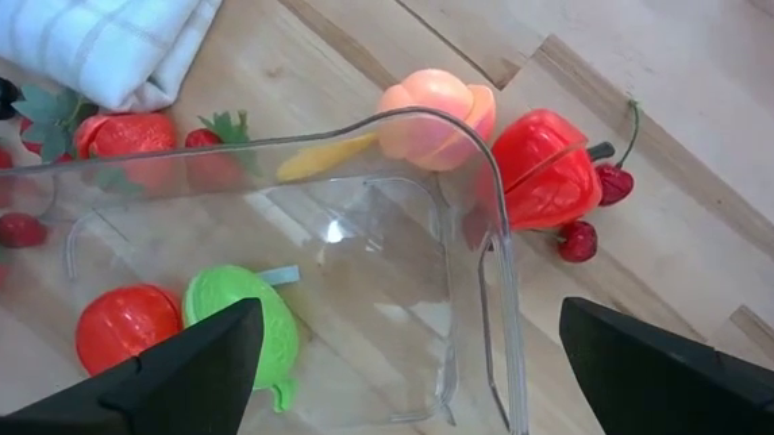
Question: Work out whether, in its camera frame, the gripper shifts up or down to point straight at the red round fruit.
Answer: down

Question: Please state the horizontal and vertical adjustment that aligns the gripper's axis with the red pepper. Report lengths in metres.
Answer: right by 0.062 meters, then up by 0.014 meters

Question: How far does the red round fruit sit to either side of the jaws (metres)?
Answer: left by 0.138 meters

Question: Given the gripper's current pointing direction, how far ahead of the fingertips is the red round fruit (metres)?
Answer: about 0.095 meters

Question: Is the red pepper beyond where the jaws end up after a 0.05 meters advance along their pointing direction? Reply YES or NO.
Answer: YES

